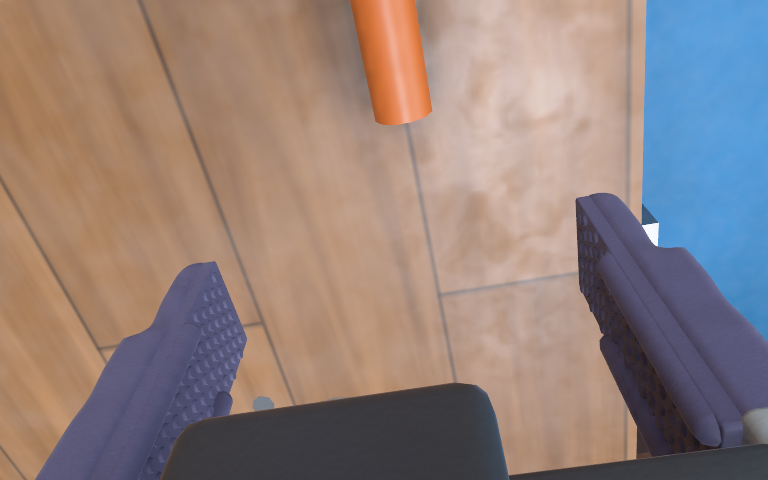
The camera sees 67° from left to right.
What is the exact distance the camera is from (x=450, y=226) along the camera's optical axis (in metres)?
0.41

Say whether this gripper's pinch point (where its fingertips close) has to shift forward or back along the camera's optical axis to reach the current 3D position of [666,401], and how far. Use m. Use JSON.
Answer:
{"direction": "back", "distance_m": 0.055}

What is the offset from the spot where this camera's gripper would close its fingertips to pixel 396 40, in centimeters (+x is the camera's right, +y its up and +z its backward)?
(0.3, 11.7, -15.7)

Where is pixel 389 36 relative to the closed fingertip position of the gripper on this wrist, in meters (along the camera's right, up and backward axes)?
(-0.001, 0.119, -0.156)

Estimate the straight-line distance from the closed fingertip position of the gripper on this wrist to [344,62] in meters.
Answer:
0.23

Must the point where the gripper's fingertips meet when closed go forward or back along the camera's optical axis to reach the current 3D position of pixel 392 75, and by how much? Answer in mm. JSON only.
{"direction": "forward", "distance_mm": 166}

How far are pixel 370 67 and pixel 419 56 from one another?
28mm

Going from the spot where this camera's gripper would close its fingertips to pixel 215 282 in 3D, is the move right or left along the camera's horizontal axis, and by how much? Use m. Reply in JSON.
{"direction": "left", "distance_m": 0.049}

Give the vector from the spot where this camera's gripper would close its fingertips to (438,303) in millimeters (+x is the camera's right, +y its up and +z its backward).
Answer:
(38, -40, -288)

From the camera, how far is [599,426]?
0.51 metres

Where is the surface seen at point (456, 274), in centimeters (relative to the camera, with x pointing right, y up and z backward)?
(5.4, -2.6, -43.2)

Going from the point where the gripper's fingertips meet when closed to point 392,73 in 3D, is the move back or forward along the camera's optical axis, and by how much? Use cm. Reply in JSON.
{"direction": "forward", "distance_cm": 16.5}

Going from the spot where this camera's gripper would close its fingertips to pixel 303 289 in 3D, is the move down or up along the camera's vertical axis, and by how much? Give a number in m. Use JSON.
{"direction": "down", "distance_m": 0.029}

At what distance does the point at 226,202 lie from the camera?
404 millimetres

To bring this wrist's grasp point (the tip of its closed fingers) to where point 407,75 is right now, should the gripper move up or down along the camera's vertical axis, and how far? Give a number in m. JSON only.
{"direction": "up", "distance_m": 0.101}

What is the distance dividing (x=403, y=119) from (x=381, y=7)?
2.45 inches

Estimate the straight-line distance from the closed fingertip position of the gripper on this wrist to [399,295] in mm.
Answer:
286

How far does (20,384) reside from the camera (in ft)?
1.61

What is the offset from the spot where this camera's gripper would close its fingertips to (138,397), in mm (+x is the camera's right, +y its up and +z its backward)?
(-52, -22, 45)

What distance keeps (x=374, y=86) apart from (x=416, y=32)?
0.123ft
